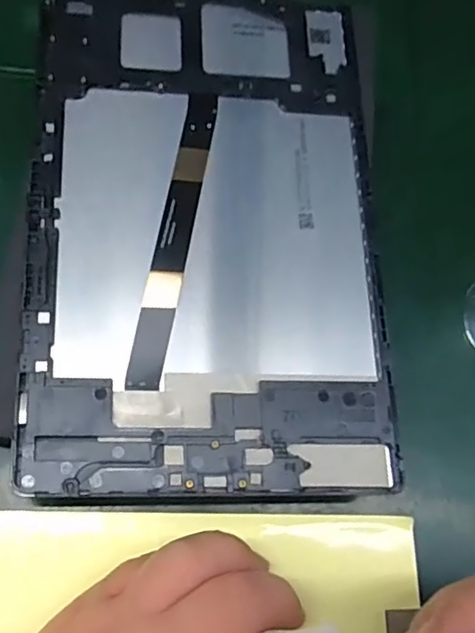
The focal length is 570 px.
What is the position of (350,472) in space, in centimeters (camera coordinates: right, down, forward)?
(4.4, 6.2, 22.2)

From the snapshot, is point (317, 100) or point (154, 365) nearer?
point (154, 365)

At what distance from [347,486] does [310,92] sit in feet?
0.601

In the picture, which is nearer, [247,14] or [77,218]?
[77,218]

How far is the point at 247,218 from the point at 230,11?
4.35 inches

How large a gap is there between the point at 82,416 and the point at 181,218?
9.5 cm

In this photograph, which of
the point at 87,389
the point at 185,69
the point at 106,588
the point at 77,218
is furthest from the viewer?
the point at 185,69

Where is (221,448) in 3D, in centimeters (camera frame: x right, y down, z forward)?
(-0.6, 5.1, 21.4)

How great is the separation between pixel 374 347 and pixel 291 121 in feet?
0.370

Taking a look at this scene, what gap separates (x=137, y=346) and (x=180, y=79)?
13.1cm

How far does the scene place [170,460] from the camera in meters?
0.211

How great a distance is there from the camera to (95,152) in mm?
260

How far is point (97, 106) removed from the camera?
267 millimetres

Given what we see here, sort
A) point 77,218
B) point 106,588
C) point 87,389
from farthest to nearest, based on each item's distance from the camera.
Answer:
1. point 77,218
2. point 87,389
3. point 106,588

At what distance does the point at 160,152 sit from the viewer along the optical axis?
26.5 centimetres

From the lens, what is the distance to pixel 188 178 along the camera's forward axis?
25.8 centimetres

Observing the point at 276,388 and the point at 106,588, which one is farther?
the point at 276,388

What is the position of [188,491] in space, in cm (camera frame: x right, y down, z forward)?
(-1.8, 6.6, 20.6)

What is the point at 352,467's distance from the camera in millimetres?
223

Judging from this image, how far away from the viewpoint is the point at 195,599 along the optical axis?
0.575 ft

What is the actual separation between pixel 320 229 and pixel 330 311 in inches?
1.49

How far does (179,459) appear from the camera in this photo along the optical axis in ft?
0.694

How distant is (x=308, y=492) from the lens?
8.52 inches
